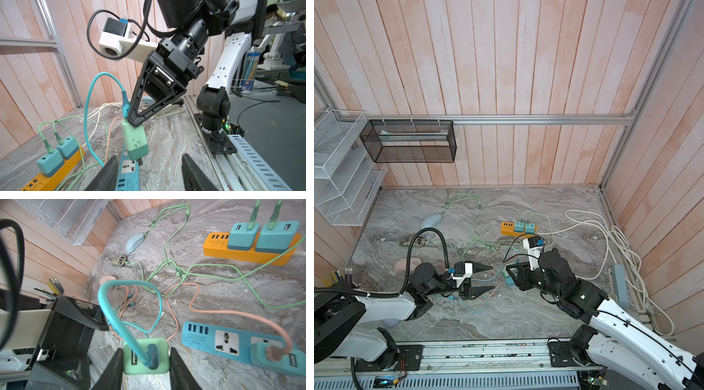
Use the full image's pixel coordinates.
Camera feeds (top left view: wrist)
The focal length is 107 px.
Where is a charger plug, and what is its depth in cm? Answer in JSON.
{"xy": [135, 142], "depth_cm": 13.6}
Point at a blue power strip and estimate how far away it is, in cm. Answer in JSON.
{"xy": [128, 175], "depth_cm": 24.8}
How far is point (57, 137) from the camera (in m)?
0.282
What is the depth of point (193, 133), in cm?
38.6
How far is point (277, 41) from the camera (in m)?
0.790
